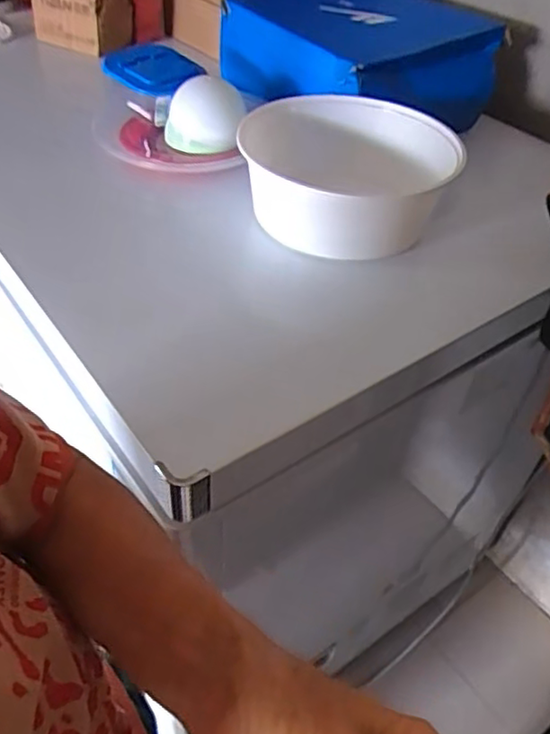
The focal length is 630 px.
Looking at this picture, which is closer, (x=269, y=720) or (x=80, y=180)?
(x=269, y=720)

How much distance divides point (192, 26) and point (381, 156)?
0.56m

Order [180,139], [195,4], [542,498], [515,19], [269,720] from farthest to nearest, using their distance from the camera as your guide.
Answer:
[542,498] → [195,4] → [515,19] → [180,139] → [269,720]

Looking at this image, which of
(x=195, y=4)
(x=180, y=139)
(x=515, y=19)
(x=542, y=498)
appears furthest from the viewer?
(x=542, y=498)

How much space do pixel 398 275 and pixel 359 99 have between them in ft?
0.80

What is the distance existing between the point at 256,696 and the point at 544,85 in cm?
97.6

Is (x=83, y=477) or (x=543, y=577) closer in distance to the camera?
(x=83, y=477)

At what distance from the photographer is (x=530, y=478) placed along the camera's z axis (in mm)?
1239

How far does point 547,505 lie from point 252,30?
0.99 meters

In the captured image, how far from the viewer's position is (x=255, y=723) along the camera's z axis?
0.23 meters

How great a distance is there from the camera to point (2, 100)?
1053mm

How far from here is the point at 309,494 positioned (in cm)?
101.2

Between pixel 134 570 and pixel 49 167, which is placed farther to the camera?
pixel 49 167

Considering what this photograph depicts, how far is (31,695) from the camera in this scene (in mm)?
271

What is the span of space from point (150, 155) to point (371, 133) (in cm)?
27.8

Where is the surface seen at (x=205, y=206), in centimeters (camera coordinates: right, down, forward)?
(-8.4, -19.3, 75.8)

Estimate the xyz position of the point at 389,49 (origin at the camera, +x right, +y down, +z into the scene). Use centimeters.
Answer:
(14.9, -41.5, 82.5)

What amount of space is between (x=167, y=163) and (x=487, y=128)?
1.607ft

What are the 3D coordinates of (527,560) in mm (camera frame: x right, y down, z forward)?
(529, 406, 1354)

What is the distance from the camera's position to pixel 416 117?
74.1cm

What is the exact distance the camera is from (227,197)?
2.410ft

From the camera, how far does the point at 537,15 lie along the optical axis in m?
0.92

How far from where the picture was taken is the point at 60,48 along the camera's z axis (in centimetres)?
108.8
